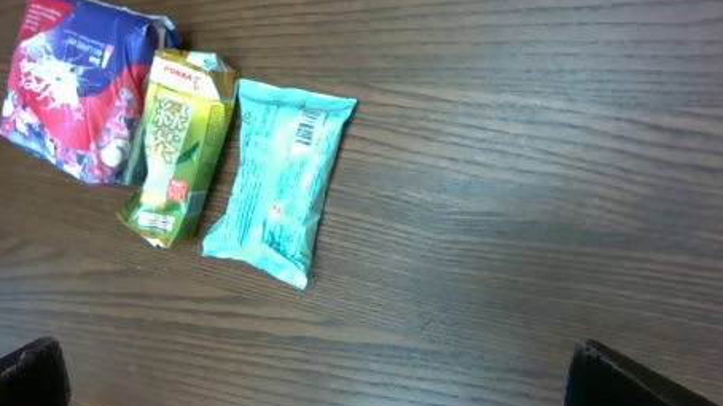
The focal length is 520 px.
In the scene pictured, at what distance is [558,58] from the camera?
0.313 meters

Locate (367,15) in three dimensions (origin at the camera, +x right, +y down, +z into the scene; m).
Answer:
(0.003, -0.127, 0.345)

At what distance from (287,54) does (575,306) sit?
0.811 feet

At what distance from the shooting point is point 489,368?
13.09 inches

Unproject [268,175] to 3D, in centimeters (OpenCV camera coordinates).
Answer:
(-6.3, -1.8, 34.4)

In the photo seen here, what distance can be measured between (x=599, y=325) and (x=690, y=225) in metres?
0.074

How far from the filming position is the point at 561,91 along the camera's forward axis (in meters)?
0.313

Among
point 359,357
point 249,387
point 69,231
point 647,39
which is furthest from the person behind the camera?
point 69,231

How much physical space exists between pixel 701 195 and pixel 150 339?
0.389m

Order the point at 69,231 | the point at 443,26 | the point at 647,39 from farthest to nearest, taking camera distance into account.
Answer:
1. the point at 69,231
2. the point at 443,26
3. the point at 647,39

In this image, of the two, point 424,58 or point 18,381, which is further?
point 424,58

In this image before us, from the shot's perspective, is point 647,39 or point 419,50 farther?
point 419,50

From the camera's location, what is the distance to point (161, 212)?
13.61 inches

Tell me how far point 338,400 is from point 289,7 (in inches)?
10.96

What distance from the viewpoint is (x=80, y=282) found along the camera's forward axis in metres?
0.427

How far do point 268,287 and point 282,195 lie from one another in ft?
0.243

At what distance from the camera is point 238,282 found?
0.382 m

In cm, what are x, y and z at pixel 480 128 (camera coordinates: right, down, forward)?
(7.3, -4.7, 32.7)

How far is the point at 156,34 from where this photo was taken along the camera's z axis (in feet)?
1.129

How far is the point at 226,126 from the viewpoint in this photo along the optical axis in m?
0.364

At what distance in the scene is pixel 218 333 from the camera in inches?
15.31

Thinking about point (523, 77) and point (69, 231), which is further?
point (69, 231)

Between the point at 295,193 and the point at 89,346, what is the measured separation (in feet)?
0.798
